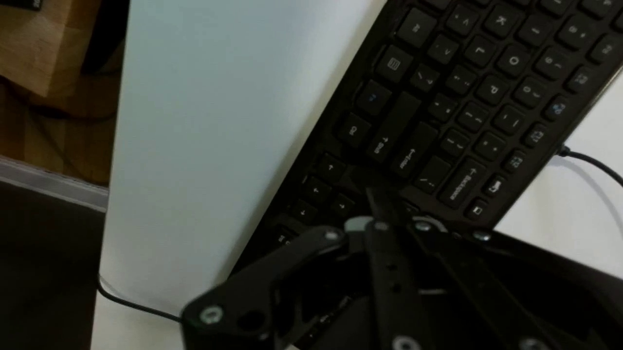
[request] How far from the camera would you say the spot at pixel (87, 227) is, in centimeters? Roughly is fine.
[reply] It's about 97 centimeters away.
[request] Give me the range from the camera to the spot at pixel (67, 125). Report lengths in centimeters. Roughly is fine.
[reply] Estimated at 109 centimeters.
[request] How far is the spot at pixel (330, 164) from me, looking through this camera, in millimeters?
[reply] Roughly 241 millimeters from the viewpoint.
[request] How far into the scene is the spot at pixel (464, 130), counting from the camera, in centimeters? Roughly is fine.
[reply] Its depth is about 22 centimeters.
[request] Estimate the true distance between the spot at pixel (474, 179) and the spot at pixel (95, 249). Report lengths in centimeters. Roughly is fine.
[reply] They're about 97 centimeters apart.
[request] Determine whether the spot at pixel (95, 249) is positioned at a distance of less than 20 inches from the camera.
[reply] No
